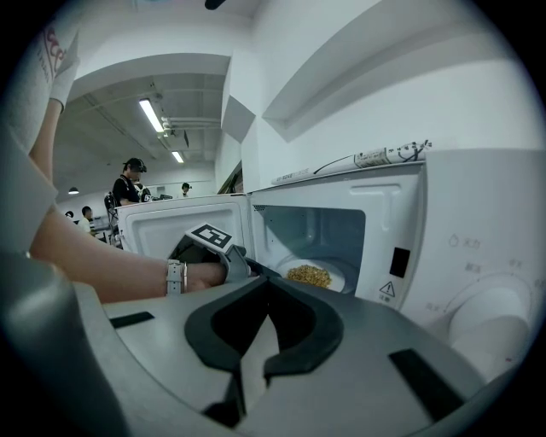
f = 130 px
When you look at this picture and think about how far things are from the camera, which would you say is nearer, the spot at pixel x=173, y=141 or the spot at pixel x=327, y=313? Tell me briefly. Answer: Closer: the spot at pixel x=327, y=313
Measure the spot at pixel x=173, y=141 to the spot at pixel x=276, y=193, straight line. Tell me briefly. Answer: 177in or so.
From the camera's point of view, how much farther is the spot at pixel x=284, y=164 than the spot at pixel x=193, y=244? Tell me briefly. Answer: 22in.
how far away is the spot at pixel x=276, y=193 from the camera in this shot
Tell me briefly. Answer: It's roughly 9in from the lens.
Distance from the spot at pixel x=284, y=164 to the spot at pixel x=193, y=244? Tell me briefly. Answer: Looks like 27in.
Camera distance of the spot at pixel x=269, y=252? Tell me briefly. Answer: The camera is 15in from the spot at pixel x=269, y=252.
